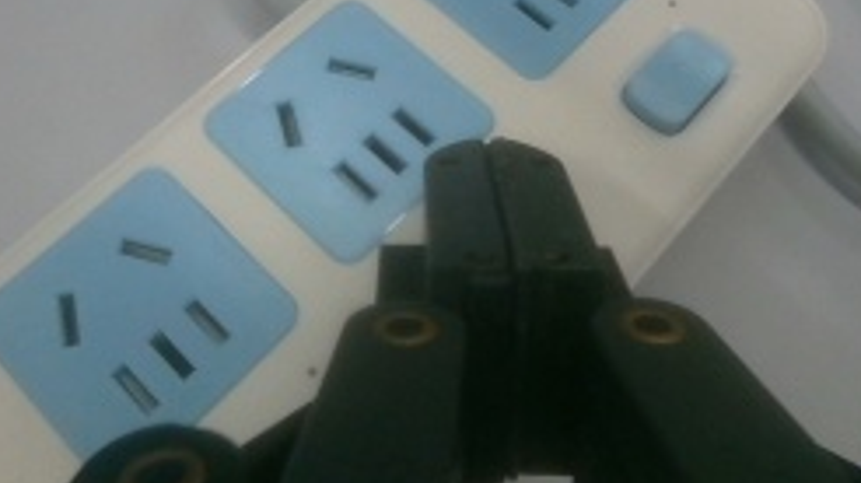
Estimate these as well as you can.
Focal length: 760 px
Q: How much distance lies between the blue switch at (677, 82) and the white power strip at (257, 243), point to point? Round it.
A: About 3 in.
